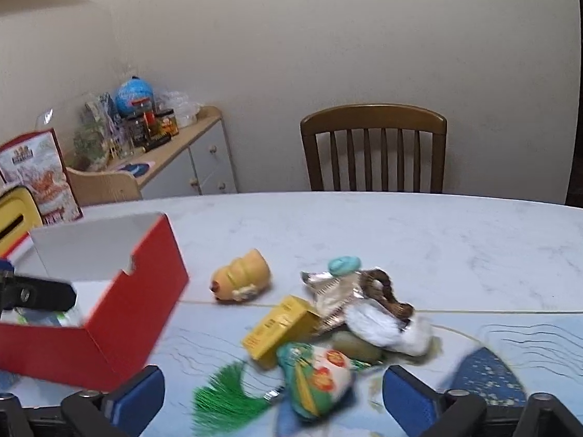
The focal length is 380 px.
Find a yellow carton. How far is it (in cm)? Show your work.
Pixel: (278, 329)
Endpoints: (250, 358), (311, 305)
Size in pixels = √((311 − 250)² + (358 − 305)²) = 81 px
Physical size ≈ 8.8 cm
Distance = focal length × physical size ÷ size in pixels = 380 × 8.8 ÷ 81 = 41.3 cm
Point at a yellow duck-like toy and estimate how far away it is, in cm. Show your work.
Pixel: (242, 275)
Endpoints: (213, 295), (268, 266)
Size in pixels = √((268 − 213)² + (295 − 266)²) = 62 px
Physical size ≈ 8.3 cm
Distance = focal length × physical size ÷ size in pixels = 380 × 8.3 ÷ 62 = 50.9 cm
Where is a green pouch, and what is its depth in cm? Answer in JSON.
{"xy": [317, 381], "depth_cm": 34.2}
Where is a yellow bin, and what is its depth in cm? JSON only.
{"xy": [0, 228], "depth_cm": 66.9}
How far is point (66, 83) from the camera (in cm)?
102.3
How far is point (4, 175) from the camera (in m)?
0.735
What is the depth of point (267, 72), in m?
1.196
